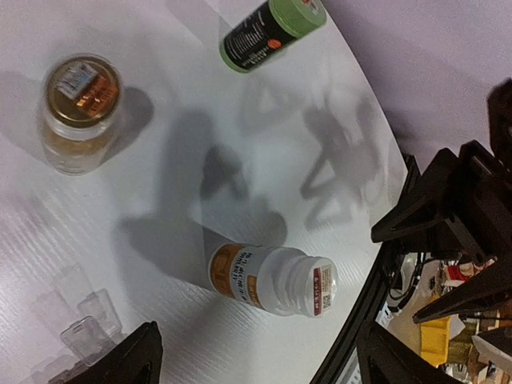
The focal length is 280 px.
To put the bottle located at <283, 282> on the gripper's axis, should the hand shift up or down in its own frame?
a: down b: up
a
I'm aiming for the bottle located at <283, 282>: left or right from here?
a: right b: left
a
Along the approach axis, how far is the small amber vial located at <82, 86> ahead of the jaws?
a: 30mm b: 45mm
b
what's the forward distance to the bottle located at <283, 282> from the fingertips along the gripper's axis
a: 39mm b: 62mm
b
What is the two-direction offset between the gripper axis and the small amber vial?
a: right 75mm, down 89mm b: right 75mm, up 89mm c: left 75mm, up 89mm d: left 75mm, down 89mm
c
